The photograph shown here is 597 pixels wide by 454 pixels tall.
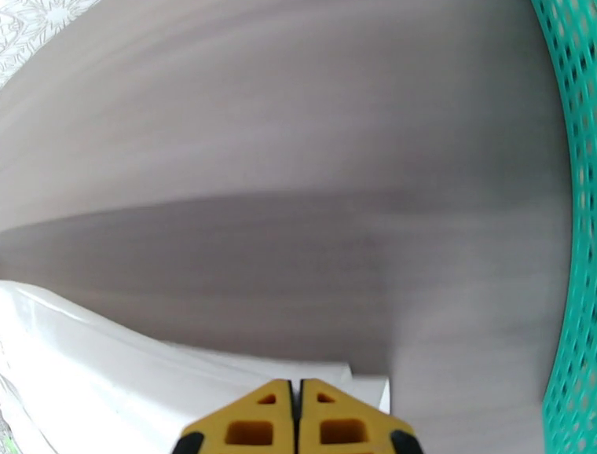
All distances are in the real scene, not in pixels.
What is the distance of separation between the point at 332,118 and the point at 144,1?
17.1 cm

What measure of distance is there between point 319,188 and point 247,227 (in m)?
0.041

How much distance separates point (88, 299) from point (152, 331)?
0.223 ft

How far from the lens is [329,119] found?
0.485 ft

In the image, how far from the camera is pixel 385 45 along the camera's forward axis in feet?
0.450

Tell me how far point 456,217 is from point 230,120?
4.71 inches

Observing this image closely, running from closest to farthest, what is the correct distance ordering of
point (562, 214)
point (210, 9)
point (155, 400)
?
point (562, 214) → point (210, 9) → point (155, 400)

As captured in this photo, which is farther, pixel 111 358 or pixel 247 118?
pixel 111 358

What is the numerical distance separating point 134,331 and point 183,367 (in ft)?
0.140

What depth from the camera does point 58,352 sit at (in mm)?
229

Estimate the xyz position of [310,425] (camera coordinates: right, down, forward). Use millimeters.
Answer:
(3, 45, 65)

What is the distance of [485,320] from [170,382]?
0.192 meters

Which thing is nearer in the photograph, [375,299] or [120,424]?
[375,299]

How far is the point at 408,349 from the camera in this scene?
147 millimetres

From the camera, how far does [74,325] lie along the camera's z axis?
8.43 inches

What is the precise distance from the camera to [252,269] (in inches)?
6.49

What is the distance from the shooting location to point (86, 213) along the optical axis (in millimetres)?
197

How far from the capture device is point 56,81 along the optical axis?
8.05 inches

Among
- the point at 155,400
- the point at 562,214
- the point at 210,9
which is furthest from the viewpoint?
the point at 155,400

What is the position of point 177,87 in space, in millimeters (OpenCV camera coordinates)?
(-70, -80, 169)

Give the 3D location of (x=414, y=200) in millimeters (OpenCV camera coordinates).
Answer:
(51, -12, 141)

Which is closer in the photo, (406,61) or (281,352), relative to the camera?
(406,61)

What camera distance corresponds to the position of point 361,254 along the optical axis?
150mm
